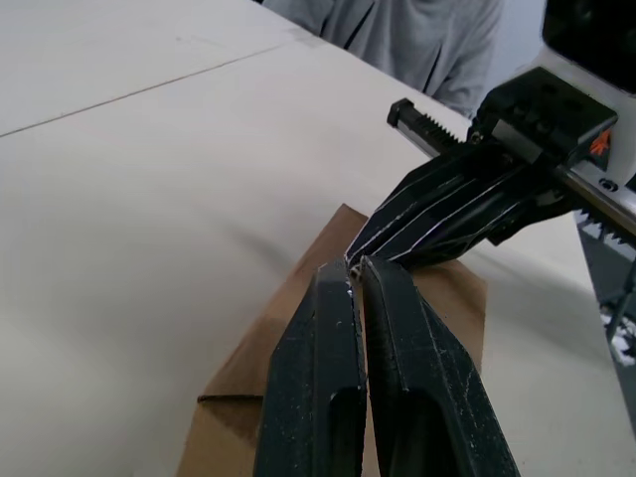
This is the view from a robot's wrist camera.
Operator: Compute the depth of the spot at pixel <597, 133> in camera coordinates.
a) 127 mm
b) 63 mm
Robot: a
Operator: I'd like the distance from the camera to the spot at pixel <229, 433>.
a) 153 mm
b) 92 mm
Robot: b
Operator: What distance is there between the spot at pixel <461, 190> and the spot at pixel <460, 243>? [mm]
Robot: 19 mm
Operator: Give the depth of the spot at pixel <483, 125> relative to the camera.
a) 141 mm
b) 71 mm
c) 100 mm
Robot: a
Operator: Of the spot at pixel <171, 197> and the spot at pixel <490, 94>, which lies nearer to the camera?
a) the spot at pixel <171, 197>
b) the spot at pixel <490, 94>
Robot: b
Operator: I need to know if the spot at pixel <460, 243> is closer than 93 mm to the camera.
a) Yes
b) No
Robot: b
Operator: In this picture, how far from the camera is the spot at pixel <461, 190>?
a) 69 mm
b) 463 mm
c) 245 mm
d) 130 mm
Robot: d
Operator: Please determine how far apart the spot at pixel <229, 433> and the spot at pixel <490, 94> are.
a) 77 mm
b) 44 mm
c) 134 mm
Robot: c
